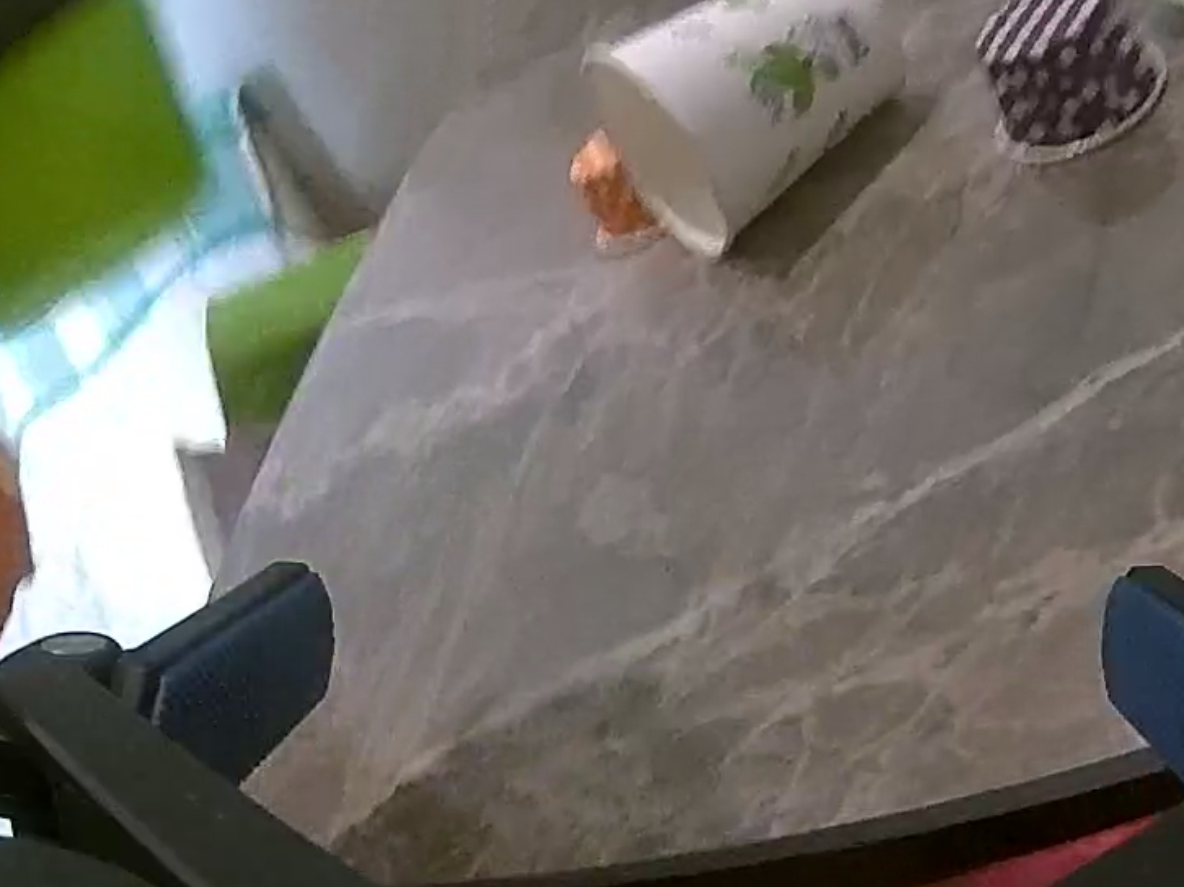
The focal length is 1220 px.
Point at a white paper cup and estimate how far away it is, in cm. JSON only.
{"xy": [742, 98], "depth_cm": 33.8}
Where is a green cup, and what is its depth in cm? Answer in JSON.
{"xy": [49, 147], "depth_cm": 16.7}
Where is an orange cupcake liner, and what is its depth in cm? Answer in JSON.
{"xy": [607, 180], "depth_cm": 40.2}
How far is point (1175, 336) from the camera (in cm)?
23.5
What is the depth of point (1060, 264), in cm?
27.5
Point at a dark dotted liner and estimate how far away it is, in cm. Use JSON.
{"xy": [1070, 72], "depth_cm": 29.6}
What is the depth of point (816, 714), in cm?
21.4
